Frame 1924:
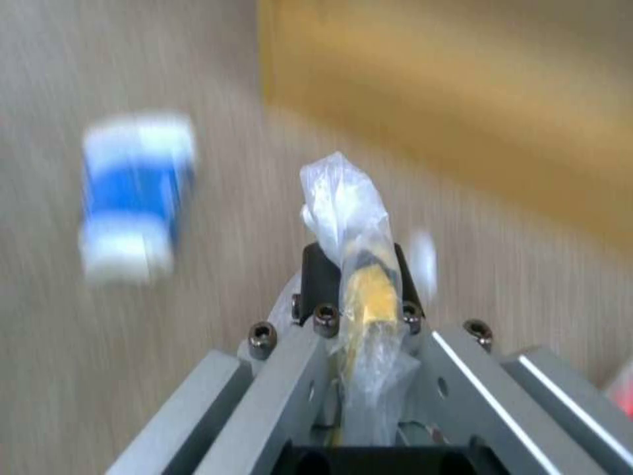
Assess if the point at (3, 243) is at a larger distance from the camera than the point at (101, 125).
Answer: No.
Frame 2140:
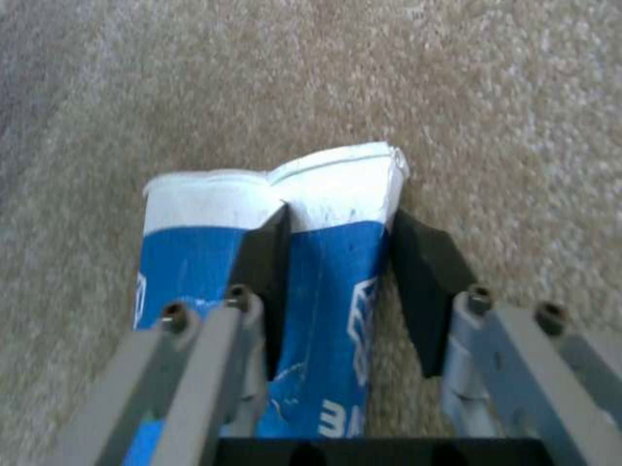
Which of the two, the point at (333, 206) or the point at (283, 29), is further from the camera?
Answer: The farther one is the point at (283, 29).
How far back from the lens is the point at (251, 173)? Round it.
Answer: It's 16 cm away.
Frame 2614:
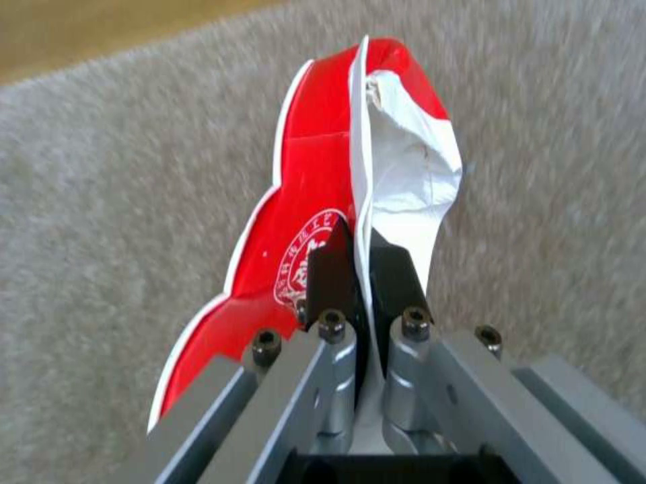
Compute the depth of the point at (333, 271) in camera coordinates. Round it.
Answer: Around 11 cm.
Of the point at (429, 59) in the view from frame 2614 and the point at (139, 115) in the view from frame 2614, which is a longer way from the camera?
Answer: My answer is the point at (139, 115) in the view from frame 2614.
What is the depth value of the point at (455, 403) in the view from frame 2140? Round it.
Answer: Maybe 9 cm.
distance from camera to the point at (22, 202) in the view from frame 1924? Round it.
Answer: Its depth is about 38 cm.
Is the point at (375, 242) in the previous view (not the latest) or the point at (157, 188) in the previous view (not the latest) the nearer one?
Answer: That would be the point at (375, 242) in the previous view (not the latest).
